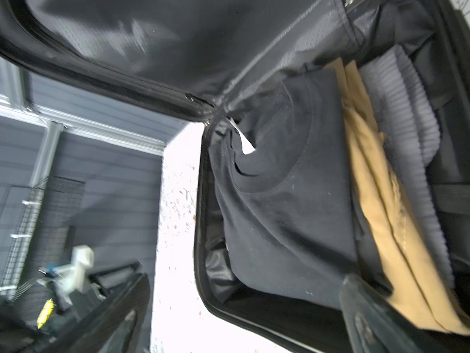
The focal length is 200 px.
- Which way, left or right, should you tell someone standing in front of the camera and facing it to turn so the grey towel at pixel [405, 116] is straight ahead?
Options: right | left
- left
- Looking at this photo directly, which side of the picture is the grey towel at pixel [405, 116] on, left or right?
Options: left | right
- right
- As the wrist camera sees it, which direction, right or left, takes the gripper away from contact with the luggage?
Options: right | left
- right
